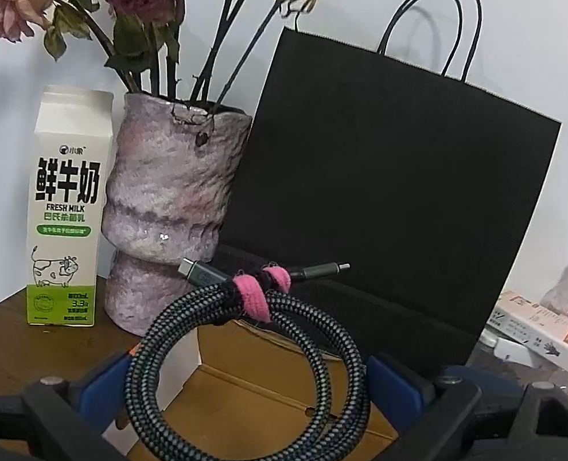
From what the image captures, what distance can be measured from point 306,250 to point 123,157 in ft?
0.605

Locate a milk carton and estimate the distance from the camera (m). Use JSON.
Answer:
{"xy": [66, 215], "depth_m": 0.354}

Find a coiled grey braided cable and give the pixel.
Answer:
(330, 376)

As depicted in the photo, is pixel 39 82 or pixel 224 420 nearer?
pixel 224 420

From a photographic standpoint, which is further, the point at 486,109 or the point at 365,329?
the point at 365,329

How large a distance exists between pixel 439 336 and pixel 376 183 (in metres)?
0.147

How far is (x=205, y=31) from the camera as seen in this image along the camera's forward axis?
1.470 ft

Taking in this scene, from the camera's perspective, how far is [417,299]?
0.358 m

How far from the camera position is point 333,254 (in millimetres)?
368

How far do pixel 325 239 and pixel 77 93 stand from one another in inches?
10.40

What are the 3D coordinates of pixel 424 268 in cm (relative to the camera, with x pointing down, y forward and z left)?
(3.1, 35.1, -12.0)

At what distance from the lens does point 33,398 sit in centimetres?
7.9

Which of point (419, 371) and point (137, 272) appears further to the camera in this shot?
point (137, 272)

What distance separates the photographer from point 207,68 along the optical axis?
330 millimetres

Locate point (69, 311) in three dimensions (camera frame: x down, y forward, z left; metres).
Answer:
(0.080, 0.386, 0.214)

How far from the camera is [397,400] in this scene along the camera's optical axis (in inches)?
4.50

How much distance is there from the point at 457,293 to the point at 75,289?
0.357 meters

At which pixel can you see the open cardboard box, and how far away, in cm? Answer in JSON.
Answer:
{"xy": [181, 376], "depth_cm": 35.3}

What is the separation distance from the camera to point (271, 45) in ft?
1.437

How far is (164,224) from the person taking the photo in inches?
14.69
